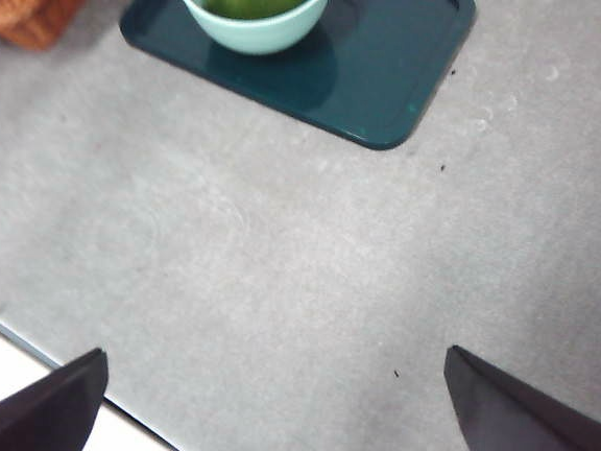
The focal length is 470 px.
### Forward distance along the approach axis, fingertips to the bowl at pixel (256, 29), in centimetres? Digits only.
25.7

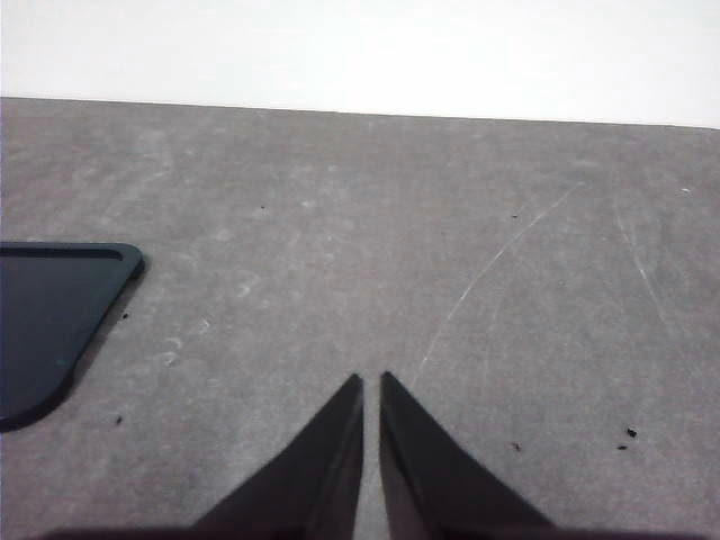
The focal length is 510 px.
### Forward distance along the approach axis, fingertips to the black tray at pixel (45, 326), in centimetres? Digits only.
16.5

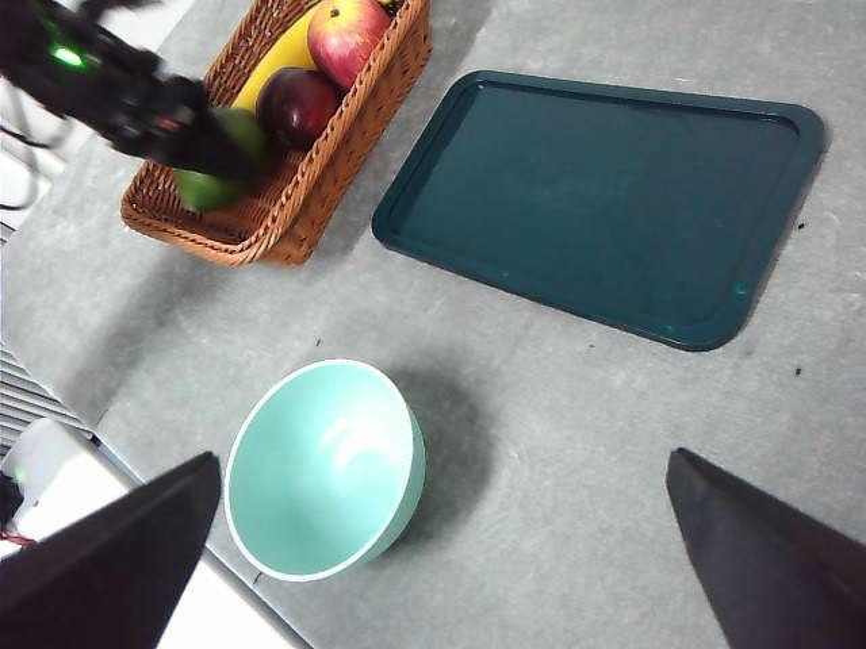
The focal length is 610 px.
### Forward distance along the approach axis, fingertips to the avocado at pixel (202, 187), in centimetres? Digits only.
38.8

